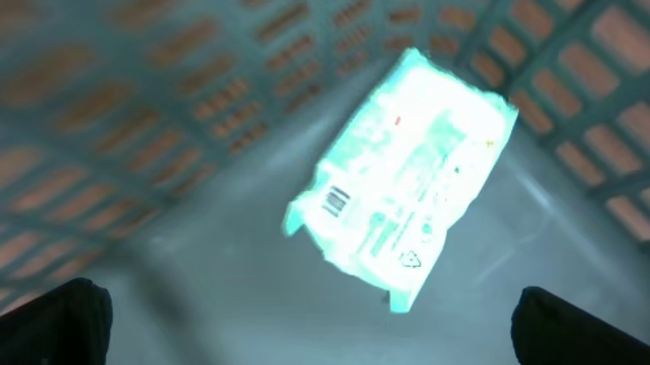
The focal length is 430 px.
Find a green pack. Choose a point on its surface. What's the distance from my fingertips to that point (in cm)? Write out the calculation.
Where the fingertips would meet: pixel (304, 306), depth ≈ 9.5 cm
Green pack: pixel (409, 158), depth ≈ 22.7 cm
Ahead = object depth − fingertip depth = 22.7 − 9.5 = 13.2 cm
Right of the fingertips ≈ 5.5 cm
Down from the fingertips ≈ -3.2 cm
Total distance = √(ahead² + right² + down²) = √(13.2² + 5.5² + (-3.2)²) = 14.7 cm
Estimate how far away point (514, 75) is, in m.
0.210
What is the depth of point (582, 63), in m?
0.174
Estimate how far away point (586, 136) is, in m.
0.199
